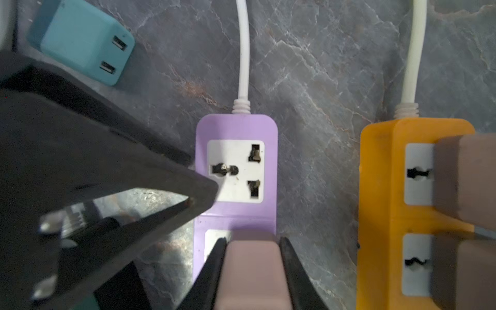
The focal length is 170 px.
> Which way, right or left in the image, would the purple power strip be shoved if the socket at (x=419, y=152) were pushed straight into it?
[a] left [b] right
a
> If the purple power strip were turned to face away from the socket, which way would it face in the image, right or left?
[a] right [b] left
b
